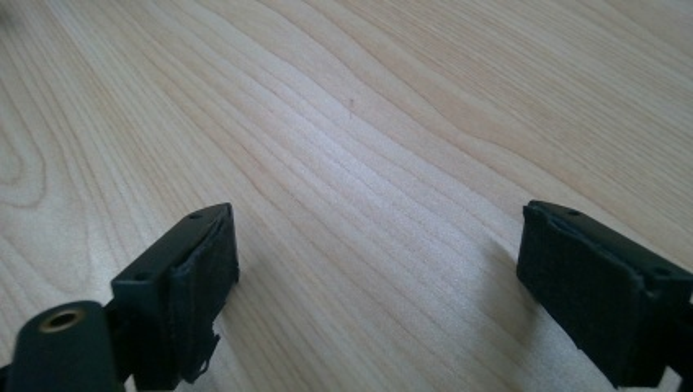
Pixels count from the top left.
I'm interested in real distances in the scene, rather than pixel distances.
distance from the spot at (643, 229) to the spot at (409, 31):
4.4 inches
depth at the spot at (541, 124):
5.0 inches
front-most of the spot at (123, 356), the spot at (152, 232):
The spot at (123, 356)
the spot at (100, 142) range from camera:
4.9 inches
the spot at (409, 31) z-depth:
6.0 inches
